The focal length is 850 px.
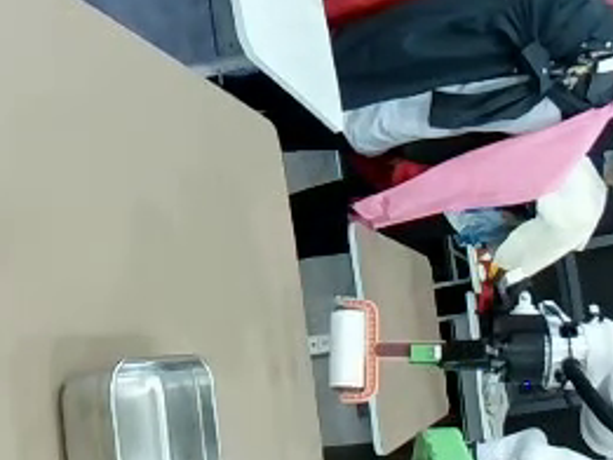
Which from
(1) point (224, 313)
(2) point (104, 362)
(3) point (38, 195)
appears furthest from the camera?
(1) point (224, 313)

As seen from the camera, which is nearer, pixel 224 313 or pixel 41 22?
pixel 41 22

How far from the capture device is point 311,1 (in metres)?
1.740

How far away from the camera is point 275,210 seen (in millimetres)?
1216

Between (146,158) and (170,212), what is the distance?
2.62 inches

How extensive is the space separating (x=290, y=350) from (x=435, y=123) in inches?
41.91

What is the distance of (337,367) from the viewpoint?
3.589 feet

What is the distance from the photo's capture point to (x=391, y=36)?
6.513 feet

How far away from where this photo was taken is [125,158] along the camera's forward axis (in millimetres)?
799

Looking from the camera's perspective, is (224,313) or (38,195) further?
(224,313)

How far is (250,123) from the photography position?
1.179 meters

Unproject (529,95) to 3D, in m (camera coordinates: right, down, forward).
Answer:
(0.545, -0.320, 2.006)

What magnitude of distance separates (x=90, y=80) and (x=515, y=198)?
1550 millimetres

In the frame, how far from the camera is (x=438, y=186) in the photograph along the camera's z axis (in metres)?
2.112

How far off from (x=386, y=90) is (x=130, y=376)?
59.68 inches

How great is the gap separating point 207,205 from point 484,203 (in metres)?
1.303

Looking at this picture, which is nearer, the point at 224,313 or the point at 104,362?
the point at 104,362

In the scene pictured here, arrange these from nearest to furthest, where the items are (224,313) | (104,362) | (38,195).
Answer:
(38,195) < (104,362) < (224,313)

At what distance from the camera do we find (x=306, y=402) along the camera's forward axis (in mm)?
1193

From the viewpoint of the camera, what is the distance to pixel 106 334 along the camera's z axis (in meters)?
0.710

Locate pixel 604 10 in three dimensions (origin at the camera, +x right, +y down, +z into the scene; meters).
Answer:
(0.722, -0.510, 1.911)

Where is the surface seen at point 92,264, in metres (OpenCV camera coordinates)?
(-0.180, 0.029, 0.708)

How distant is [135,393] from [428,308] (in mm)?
2330
